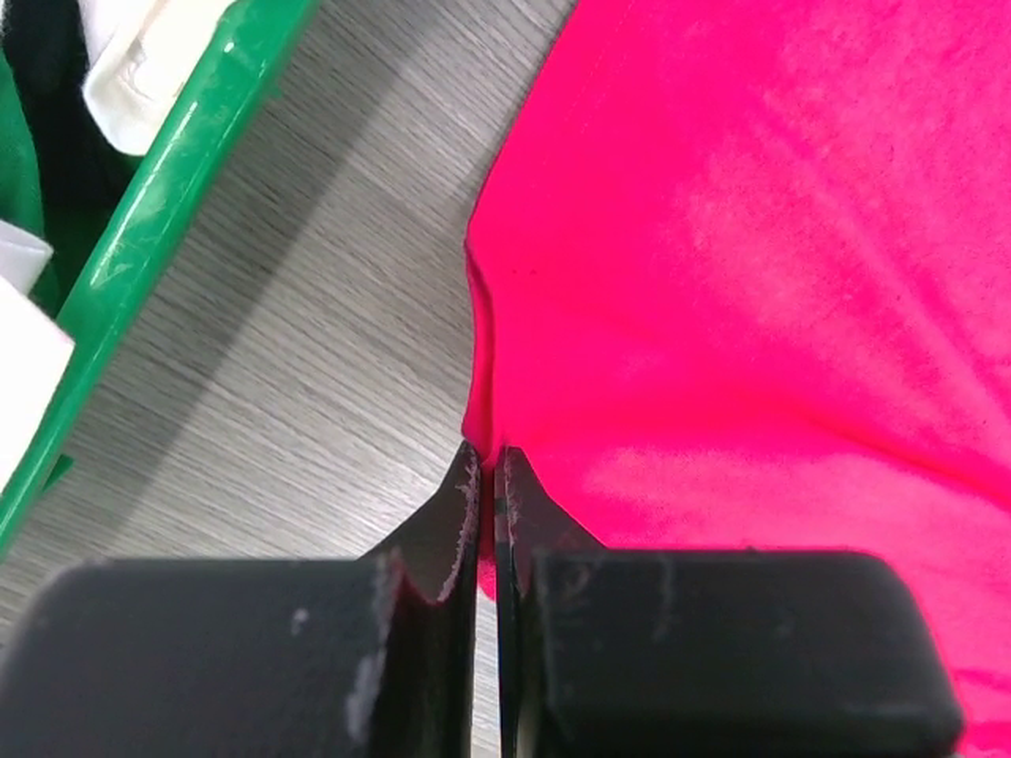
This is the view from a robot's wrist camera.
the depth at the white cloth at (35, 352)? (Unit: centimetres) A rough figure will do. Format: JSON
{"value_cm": 12}
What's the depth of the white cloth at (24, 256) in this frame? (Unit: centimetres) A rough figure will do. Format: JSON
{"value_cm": 12}
